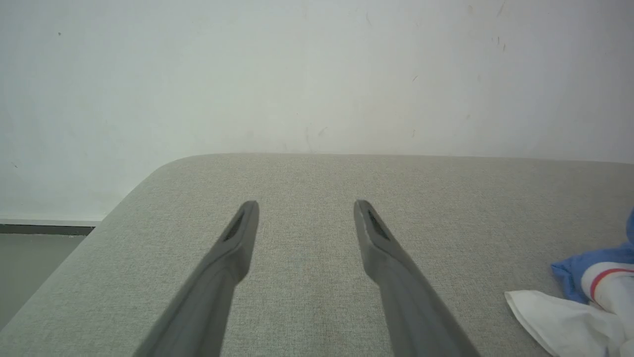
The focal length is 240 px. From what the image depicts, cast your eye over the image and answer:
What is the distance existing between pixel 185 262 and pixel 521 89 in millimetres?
737

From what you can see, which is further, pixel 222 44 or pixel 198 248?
pixel 222 44

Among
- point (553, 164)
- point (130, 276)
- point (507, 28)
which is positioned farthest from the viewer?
point (507, 28)

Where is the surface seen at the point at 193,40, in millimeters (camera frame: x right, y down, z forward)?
(-257, -277, 510)

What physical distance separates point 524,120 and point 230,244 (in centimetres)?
76.1

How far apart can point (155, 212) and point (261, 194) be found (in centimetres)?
14.2

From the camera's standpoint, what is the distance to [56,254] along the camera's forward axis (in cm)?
72.5

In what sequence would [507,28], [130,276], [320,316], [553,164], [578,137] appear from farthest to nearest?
[578,137], [507,28], [553,164], [130,276], [320,316]

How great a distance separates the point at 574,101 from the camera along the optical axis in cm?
56.3

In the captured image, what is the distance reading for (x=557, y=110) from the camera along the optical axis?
0.574 m

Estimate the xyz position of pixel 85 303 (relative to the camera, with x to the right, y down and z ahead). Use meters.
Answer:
(-0.211, 0.122, 0.215)

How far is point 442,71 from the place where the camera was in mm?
535

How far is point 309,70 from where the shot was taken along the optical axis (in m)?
0.539

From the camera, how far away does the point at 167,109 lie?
0.588m

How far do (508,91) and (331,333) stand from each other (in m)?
0.651

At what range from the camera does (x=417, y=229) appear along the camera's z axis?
271 mm

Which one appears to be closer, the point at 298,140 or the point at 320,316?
the point at 320,316

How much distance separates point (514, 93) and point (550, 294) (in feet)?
1.725

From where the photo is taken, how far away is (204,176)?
40.3 cm

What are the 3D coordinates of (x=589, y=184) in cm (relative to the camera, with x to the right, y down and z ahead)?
(43.8, 2.1, 36.8)

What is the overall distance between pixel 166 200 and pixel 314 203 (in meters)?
0.212

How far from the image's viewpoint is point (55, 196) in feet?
2.390
